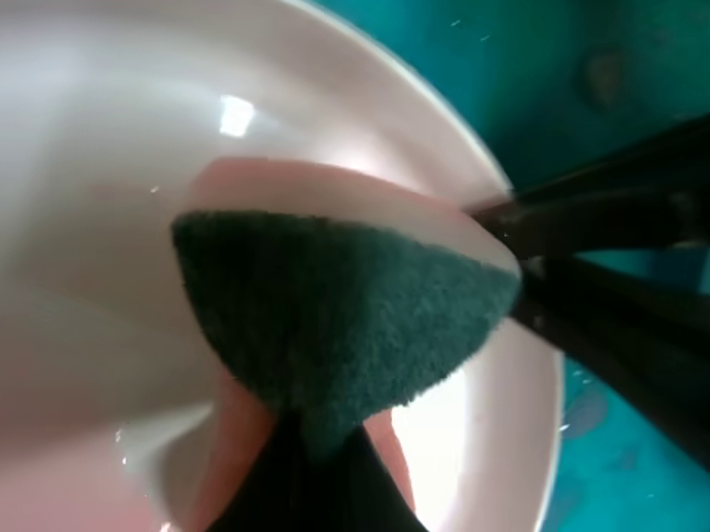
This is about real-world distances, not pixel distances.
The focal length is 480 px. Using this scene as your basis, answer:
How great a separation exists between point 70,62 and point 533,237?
0.088 meters

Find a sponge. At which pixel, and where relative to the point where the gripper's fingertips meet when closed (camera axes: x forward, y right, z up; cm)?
[337, 319], offset (-2.4, 0.6, 2.6)

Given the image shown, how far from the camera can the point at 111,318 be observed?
0.311 ft

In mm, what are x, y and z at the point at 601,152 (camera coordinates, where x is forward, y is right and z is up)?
(125, 61, 28)

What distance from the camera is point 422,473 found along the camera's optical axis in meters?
0.118

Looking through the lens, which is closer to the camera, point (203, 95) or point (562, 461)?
point (203, 95)

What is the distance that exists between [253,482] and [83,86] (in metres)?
0.074

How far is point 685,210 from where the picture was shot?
0.217 feet

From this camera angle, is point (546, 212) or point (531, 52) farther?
point (531, 52)

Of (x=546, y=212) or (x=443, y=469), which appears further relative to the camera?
(x=443, y=469)

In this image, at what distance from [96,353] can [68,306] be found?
11 millimetres

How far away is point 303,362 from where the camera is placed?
74 mm

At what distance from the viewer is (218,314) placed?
2.94 inches

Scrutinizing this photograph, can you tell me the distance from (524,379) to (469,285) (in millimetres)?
52

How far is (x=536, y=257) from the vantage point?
99 millimetres

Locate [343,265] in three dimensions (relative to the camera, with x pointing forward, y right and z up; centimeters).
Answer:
(6.9, -0.2, 0.0)

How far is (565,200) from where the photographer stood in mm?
81

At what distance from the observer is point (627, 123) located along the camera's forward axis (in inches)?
4.92
